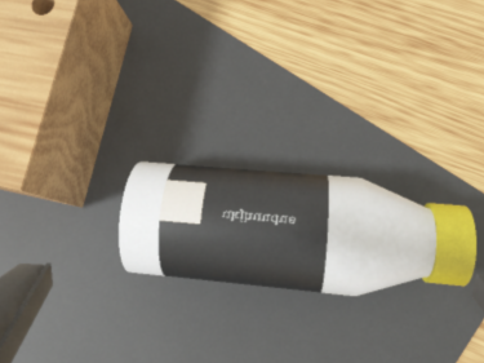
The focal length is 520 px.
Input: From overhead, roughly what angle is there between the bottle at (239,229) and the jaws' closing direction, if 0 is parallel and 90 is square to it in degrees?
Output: 4
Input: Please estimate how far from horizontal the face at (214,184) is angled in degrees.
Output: 37
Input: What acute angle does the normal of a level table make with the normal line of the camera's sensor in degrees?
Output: 10
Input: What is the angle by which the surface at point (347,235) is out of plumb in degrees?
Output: 86
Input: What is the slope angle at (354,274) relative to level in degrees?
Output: 41
